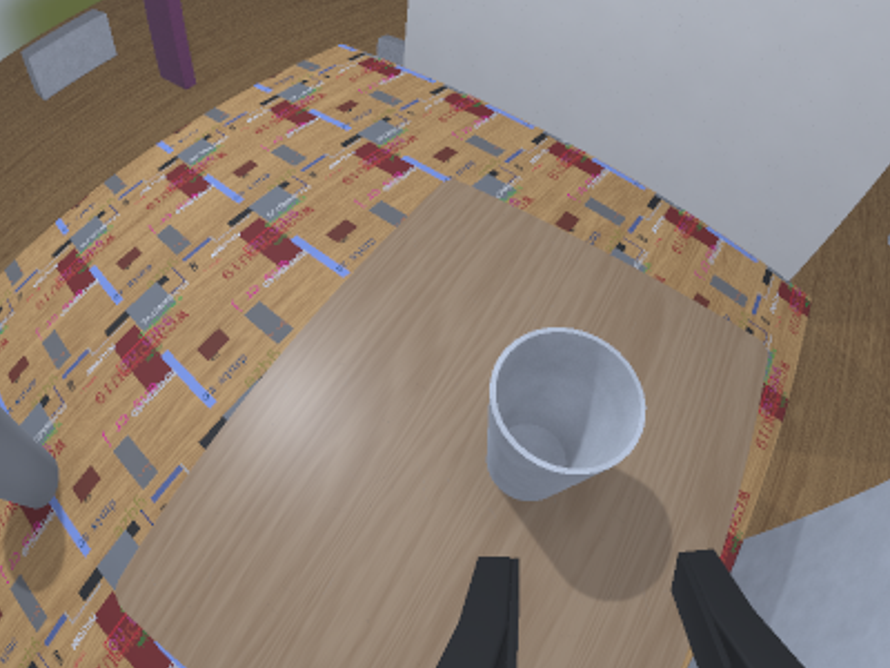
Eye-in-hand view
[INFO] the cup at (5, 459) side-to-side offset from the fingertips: Left: 13.7 inches.
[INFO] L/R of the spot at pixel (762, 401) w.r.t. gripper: Right.
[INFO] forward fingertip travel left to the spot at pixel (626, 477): 8.6 inches.
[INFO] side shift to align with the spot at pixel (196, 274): Left: 12.0 inches.
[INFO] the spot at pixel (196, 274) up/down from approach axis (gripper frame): Up: 2.3 inches.
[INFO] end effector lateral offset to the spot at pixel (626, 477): Right: 2.1 inches.
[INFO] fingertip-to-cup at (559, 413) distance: 8.6 inches.
